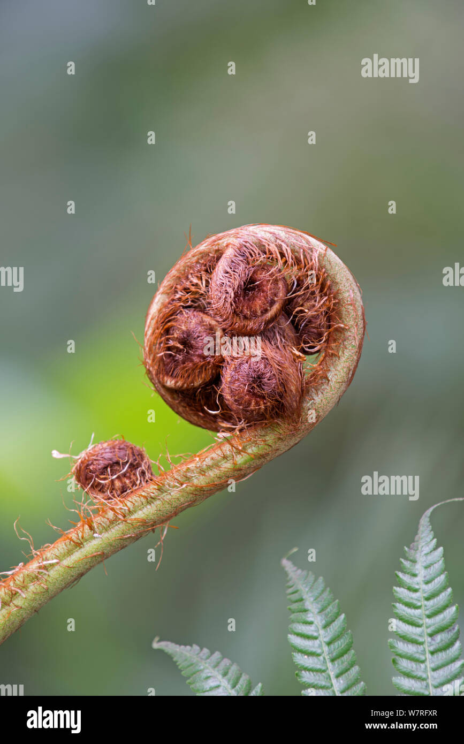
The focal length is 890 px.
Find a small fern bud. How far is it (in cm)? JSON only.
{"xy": [112, 469], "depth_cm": 21.4}
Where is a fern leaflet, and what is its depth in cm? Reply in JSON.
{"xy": [320, 637], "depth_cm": 21.0}
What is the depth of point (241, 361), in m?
0.200
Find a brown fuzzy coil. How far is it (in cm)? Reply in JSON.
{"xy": [238, 328], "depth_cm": 20.3}
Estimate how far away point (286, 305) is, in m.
0.207
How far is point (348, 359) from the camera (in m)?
0.204
